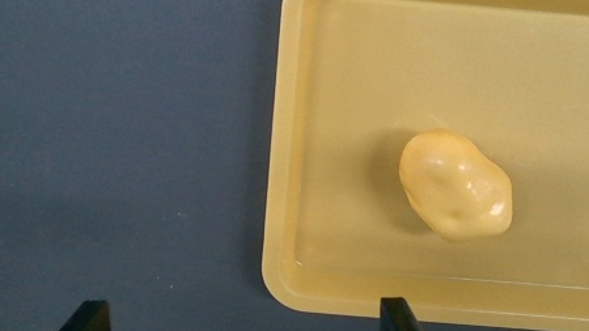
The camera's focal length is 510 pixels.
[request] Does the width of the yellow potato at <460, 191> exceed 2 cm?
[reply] Yes.
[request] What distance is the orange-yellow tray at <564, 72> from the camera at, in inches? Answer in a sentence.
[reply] The orange-yellow tray at <564, 72> sits 14.6 in from the camera.
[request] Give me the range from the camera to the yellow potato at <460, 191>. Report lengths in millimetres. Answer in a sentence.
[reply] In this image, the depth of the yellow potato at <460, 191> is roughly 339 mm.
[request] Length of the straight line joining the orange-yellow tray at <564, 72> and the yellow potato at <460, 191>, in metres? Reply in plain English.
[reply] Straight-line distance, the orange-yellow tray at <564, 72> to the yellow potato at <460, 191>: 0.128 m.
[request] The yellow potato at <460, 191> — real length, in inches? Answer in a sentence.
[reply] At its longest, the yellow potato at <460, 191> measures roughly 3.4 in.
